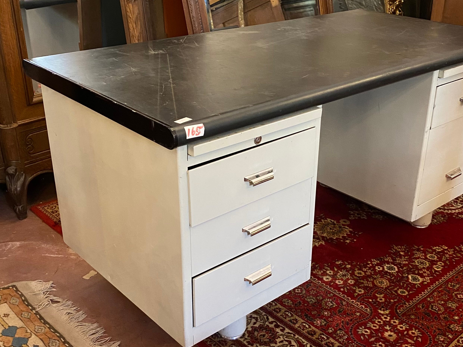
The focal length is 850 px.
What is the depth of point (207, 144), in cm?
206.3
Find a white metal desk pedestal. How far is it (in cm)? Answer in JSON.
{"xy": [187, 213], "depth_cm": 209.4}
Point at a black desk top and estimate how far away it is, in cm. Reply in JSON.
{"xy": [257, 68], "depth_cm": 239.2}
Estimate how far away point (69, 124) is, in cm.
231.3
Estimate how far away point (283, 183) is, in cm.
227.8
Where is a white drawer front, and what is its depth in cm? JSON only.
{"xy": [233, 170], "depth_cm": 214.5}
